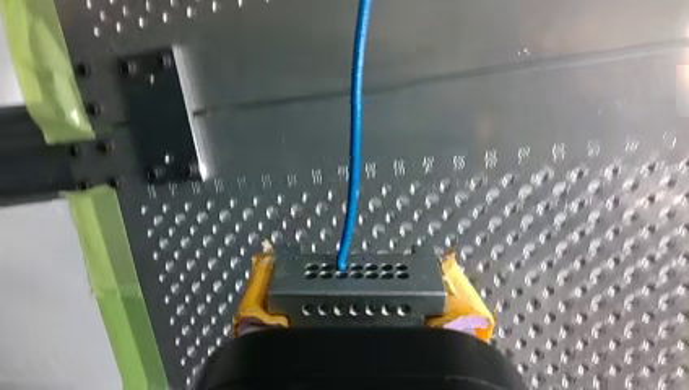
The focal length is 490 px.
From where this photo was taken, how far away is pixel (158,225)?
a: 258.8cm
b: 138.5cm
c: 74.2cm
d: 39.7cm
Answer:
d
What's the distance between the grey perforated connector at (358,291) and pixel (203,44)?
a: 28.7cm
b: 13.7cm
c: 41.5cm
d: 19.8cm
Answer:
a
depth check: pixel (626,108) vs the grey perforated connector at (358,291), which is farther
a: the grey perforated connector at (358,291)
b: pixel (626,108)
Answer:
b
